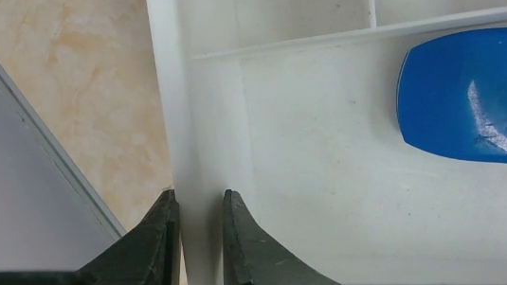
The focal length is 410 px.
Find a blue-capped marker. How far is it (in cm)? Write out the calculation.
Location: (496, 88)
Opposite edges: (496, 28), (496, 161)
Span in the image = 161 - 28 = 133 px
True span ≈ 4.2 cm
Distance from the camera = focal length * true span / span in the image = 410 * 4.2 / 133 = 12.9 cm
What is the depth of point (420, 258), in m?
0.166
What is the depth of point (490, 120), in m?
0.128
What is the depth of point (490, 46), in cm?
12.5
